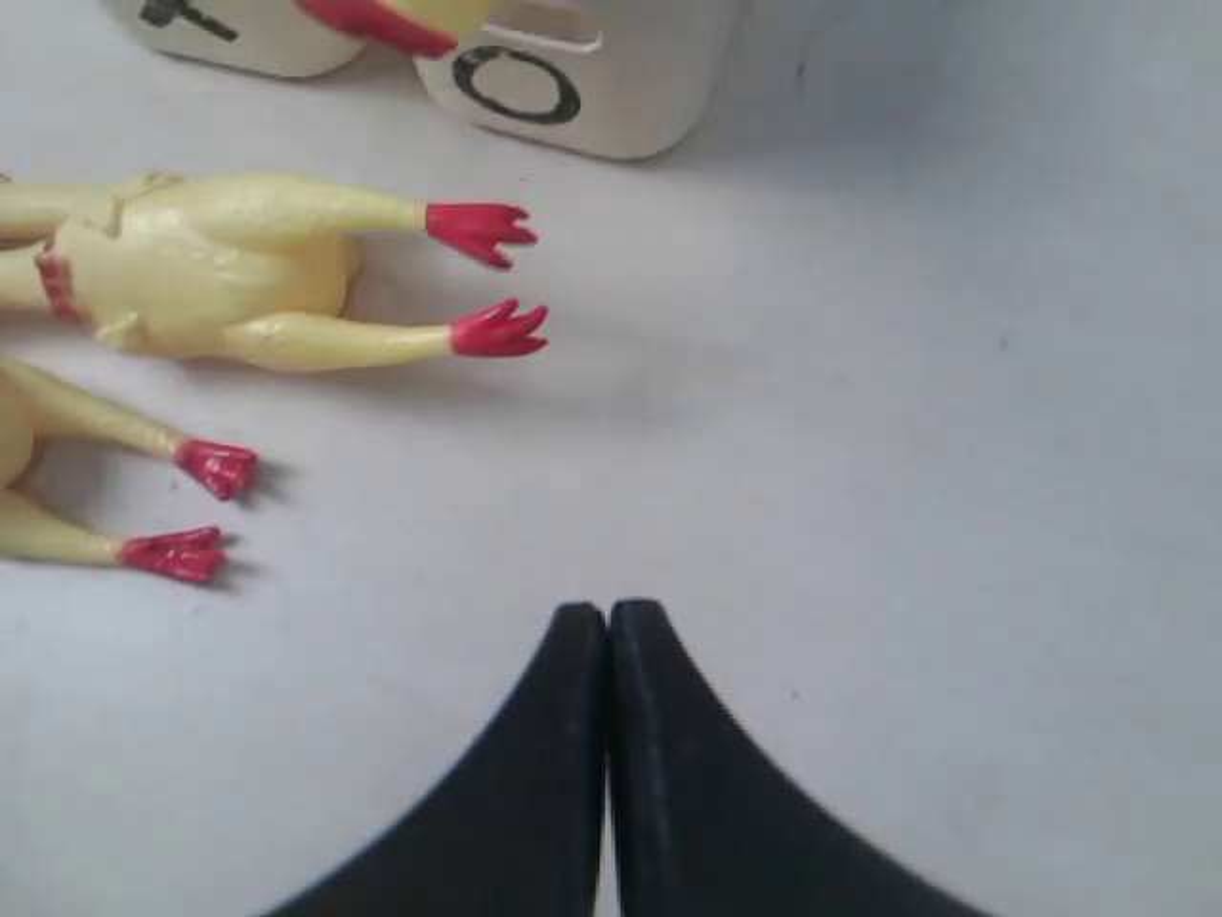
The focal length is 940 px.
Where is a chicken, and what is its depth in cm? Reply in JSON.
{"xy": [231, 268], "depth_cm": 39.7}
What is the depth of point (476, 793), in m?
0.075
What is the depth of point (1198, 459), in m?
0.431
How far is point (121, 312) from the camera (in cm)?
41.7
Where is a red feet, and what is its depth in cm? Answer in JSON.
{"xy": [493, 333], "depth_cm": 38.6}
